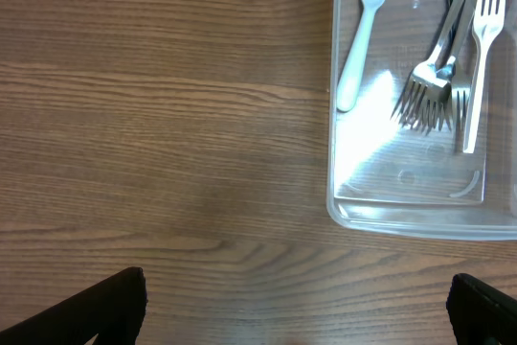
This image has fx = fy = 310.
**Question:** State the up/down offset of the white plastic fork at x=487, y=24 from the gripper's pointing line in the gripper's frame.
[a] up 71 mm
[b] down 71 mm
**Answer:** [a] up 71 mm

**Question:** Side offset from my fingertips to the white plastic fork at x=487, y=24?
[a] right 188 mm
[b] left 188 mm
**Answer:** [a] right 188 mm

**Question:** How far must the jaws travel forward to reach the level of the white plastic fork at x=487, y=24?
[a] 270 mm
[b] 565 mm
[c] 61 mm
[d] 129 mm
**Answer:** [a] 270 mm

